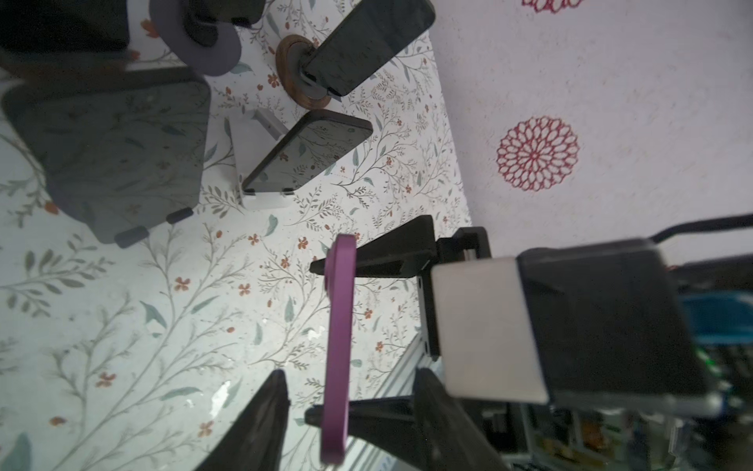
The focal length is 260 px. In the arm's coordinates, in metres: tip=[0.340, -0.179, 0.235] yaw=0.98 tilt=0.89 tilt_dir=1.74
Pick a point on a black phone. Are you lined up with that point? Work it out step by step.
Black phone: pixel (325, 134)
Going straight down, the gripper lands at: (195, 305)
Offset right in the image ≈ 0.057 m
Offset up in the image ≈ 0.138 m
Image right, in the arm's axes = (cos(yaw), sin(yaw)) = (cos(0.98), sin(0.98)) = (0.557, 0.830)
Image up, in the arm's axes = (-sin(yaw), cos(yaw)) = (-0.830, 0.557)
Move = offset right × image right + offset up × image up = 0.057 × (0.557, 0.830) + 0.138 × (-0.830, 0.557) = (-0.083, 0.124) m
Target = tip + move = (0.340, -0.179) + (-0.083, 0.124) = (0.257, -0.055) m
Length of the move = √((-0.083)² + 0.124²) = 0.149 m
Lined up (within 0.02 m)? 0.149 ≥ 0.02, so no
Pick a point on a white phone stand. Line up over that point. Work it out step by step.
White phone stand: pixel (257, 130)
Going straight down, the gripper lands at: (195, 305)
Offset right in the image ≈ 0.053 m
Offset up in the image ≈ 0.187 m
Image right, in the arm's axes = (cos(yaw), sin(yaw)) = (cos(0.98), sin(0.98)) = (0.557, 0.830)
Image up, in the arm's axes = (-sin(yaw), cos(yaw)) = (-0.830, 0.557)
Move = offset right × image right + offset up × image up = 0.053 × (0.557, 0.830) + 0.187 × (-0.830, 0.557) = (-0.126, 0.148) m
Target = tip + move = (0.340, -0.179) + (-0.126, 0.148) = (0.214, -0.031) m
Length of the move = √((-0.126)² + 0.148²) = 0.194 m
Lined up to begin with (within 0.02 m)? 0.194 ≥ 0.02, so no
